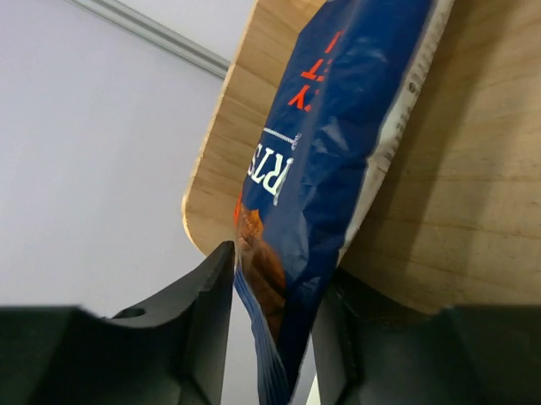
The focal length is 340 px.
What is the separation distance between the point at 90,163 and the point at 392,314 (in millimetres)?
620

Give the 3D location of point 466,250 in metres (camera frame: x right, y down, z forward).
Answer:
(0.057, 0.014, 0.097)

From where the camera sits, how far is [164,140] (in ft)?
2.07

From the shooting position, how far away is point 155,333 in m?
0.05

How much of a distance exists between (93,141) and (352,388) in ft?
2.05

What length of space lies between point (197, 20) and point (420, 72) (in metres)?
0.55

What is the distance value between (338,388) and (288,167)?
68 mm

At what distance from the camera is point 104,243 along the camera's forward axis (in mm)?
599

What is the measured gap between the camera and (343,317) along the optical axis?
0.231ft

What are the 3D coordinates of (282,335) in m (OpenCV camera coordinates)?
(0.003, 0.038, 0.097)

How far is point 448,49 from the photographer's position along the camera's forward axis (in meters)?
0.13

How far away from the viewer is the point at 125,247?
2.013 feet

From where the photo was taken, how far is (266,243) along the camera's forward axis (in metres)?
0.11

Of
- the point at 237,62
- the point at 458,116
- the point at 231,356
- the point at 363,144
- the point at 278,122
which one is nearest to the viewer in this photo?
the point at 363,144

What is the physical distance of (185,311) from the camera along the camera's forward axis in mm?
75

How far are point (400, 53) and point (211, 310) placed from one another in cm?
8.6

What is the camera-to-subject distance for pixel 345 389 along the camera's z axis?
70mm

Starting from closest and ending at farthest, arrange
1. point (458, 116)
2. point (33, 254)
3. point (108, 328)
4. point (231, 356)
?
point (108, 328)
point (458, 116)
point (33, 254)
point (231, 356)

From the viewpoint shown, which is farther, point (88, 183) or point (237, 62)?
point (88, 183)

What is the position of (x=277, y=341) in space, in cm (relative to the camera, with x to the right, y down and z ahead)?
(0.2, 4.1, 9.8)

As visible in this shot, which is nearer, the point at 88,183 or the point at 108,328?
the point at 108,328

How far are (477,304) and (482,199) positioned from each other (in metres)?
0.03

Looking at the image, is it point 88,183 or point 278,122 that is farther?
point 88,183
